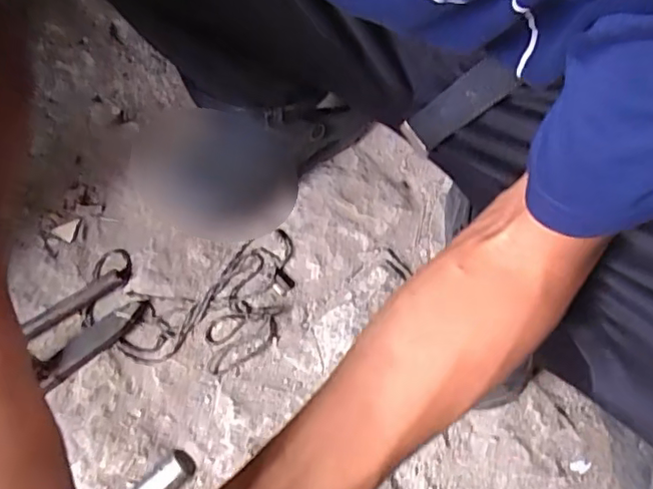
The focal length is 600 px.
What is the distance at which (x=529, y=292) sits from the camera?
31.8cm

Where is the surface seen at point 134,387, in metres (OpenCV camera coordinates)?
(-0.216, 0.161, 0.671)

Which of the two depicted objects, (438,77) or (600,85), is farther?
(438,77)

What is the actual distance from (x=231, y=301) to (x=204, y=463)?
0.593 ft

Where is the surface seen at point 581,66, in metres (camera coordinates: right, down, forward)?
(0.104, -0.072, 0.242)

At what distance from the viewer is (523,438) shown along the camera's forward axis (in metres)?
0.663

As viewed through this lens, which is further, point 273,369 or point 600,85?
point 273,369

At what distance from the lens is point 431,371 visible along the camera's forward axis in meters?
0.311

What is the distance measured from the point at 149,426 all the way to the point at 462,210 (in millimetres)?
419

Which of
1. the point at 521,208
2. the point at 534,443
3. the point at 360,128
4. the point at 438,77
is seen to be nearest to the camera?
the point at 521,208

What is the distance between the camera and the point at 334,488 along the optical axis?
29.9cm

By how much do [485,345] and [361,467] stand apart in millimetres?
91

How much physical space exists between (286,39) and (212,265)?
1.034 ft

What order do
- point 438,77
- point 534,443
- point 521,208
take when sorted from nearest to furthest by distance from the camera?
point 521,208 → point 438,77 → point 534,443

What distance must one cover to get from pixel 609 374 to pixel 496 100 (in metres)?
0.200

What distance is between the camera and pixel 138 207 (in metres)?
0.719

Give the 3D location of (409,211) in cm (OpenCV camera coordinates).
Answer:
(9.9, -3.9, 71.7)

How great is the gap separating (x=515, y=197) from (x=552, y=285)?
0.177ft

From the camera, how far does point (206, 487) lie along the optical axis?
25.48 inches

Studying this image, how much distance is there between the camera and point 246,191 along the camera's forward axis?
0.723 m

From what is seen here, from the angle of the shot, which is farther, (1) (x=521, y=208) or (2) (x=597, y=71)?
(1) (x=521, y=208)

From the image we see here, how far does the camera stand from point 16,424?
224 mm

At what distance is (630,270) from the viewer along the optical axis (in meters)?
0.339
